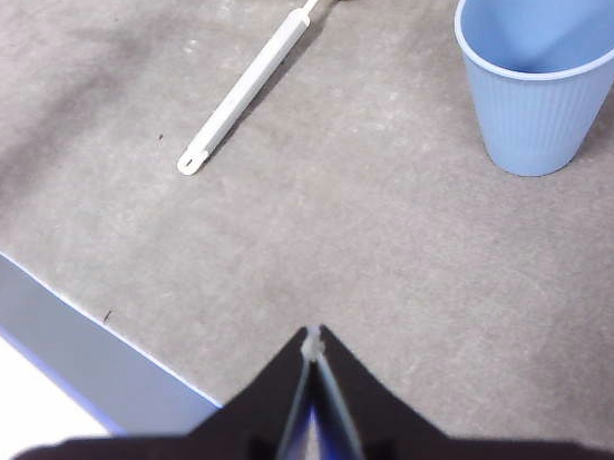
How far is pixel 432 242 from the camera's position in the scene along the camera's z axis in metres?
0.322

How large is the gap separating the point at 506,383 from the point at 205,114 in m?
0.313

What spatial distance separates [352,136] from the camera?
376 mm

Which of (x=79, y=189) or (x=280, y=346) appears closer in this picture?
(x=280, y=346)

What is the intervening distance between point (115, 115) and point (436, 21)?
29.2 cm

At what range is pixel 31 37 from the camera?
0.570 metres

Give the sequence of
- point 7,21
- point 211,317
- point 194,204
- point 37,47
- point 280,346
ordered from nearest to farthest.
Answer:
point 280,346
point 211,317
point 194,204
point 37,47
point 7,21

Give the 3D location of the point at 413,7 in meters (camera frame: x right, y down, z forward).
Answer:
(0.086, -0.180, 0.411)

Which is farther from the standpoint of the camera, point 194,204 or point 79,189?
point 79,189

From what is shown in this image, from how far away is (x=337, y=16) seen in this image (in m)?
0.433

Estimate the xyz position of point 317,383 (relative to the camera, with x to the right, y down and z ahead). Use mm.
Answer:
(2, 35, 112)

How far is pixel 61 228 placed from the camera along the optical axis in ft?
1.410

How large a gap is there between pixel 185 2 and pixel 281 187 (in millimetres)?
253

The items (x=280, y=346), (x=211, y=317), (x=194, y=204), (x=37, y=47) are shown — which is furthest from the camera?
(x=37, y=47)

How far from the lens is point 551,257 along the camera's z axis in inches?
11.61

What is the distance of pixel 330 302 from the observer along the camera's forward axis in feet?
1.073

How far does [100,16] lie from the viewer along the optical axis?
545mm

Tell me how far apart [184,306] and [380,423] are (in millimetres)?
295

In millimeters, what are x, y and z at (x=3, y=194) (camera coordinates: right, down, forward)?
(-280, -33, 472)

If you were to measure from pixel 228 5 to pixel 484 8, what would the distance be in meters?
0.290

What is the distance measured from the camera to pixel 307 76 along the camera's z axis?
1.362 ft

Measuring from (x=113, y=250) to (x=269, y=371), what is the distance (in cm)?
33.4

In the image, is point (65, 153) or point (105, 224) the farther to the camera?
point (65, 153)
